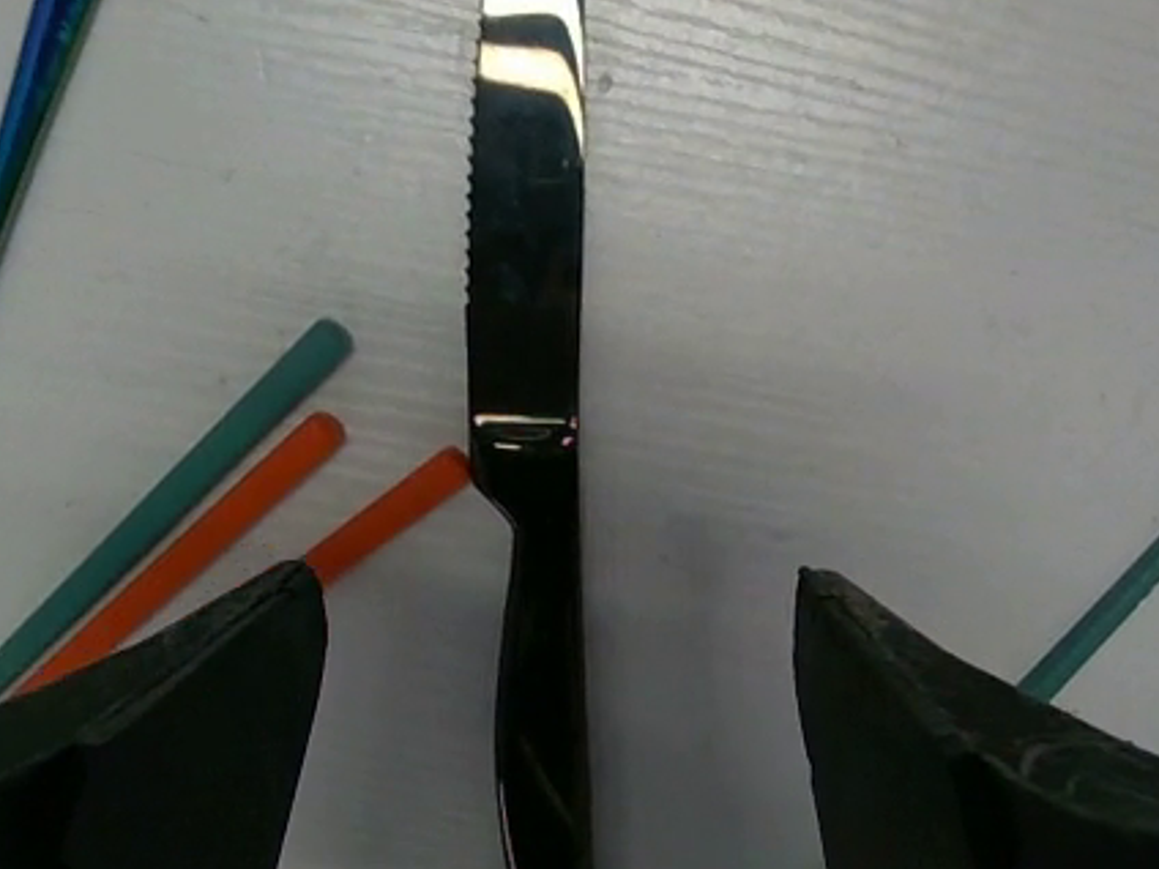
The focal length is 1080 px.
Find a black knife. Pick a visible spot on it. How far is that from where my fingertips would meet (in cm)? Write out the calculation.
Where the fingertips would meet: pixel (553, 587), depth ≈ 14.9 cm
Black knife: pixel (523, 209), depth ≈ 17.8 cm
Ahead = object depth - fingertip depth = 17.8 - 14.9 = 2.9 cm
Right of the fingertips ≈ -0.6 cm
Down from the fingertips ≈ -6.0 cm
Distance = sqrt(ahead^2 + right^2 + down^2) = sqrt(2.9^2 + (-0.6)^2 + (-6.0)^2) = 6.7 cm
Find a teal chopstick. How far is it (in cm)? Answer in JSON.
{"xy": [318, 353], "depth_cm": 18.2}
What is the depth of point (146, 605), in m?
0.195
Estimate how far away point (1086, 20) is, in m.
0.173
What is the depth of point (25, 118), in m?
0.176
